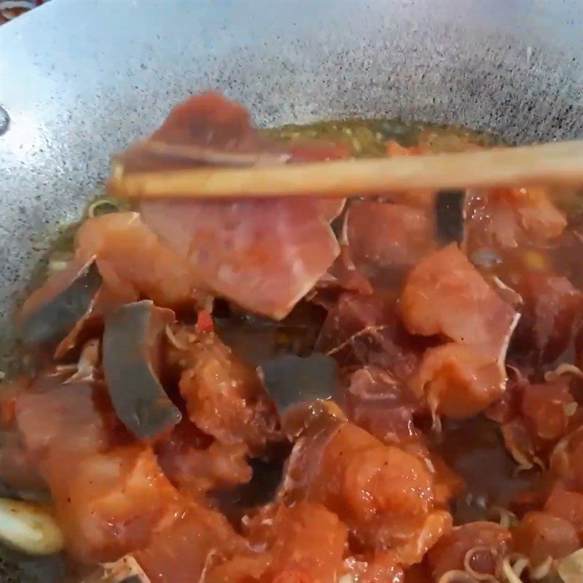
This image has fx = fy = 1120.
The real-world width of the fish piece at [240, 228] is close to 6.0 cm.
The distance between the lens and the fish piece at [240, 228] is 37.2 cm.
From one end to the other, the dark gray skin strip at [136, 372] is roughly 4.0 cm.
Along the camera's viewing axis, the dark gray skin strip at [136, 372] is 33.8 cm out.
